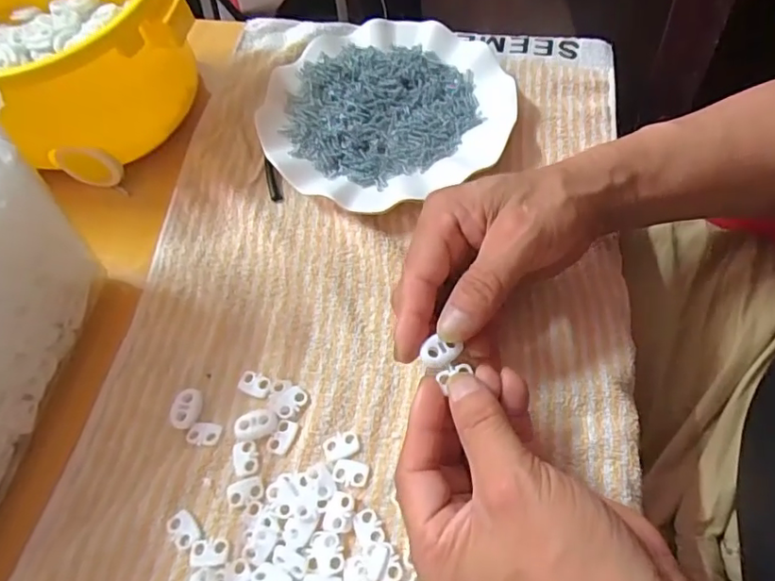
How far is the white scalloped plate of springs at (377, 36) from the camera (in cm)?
41.0
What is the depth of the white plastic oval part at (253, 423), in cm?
30.0
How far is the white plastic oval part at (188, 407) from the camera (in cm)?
30.5
